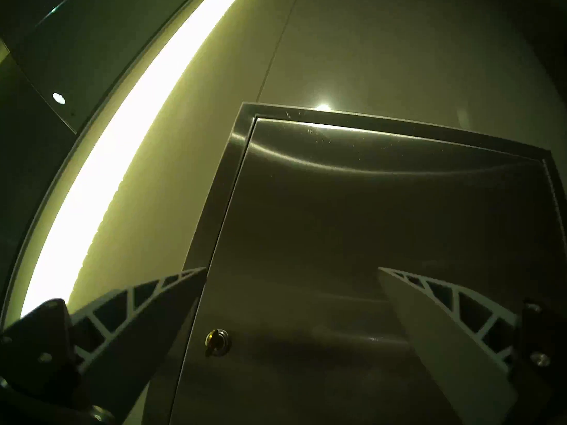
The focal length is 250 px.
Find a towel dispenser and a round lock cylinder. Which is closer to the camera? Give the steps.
Towel dispenser: pixel (359, 235), depth ≈ 24.2 cm
Round lock cylinder: pixel (220, 343), depth ≈ 20.3 cm
Depths: 20.3 < 24.2
Answer: round lock cylinder
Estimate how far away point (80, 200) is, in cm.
26.7
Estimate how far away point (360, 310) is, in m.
0.211
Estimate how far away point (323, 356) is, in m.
0.196
